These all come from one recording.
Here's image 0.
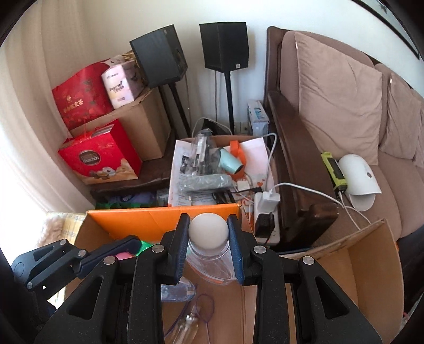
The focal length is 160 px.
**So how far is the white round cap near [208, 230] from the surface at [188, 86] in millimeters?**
823mm

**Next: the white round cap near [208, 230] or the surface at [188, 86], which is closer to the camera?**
the white round cap near [208, 230]

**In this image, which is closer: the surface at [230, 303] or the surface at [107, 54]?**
the surface at [230, 303]

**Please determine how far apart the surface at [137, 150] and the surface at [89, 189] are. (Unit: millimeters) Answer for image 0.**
318mm

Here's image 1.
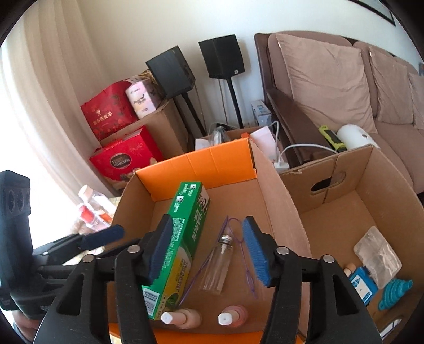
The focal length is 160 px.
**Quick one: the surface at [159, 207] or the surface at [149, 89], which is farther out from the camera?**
the surface at [149, 89]

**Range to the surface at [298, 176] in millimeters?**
236mm

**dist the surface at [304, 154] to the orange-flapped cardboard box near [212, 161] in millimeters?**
248mm

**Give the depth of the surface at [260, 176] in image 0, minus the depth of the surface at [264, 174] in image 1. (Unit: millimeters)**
328mm

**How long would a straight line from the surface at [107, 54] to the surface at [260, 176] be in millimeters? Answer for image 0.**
991mm

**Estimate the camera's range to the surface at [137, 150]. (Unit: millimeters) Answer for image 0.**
629mm

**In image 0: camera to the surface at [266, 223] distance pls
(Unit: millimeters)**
365mm

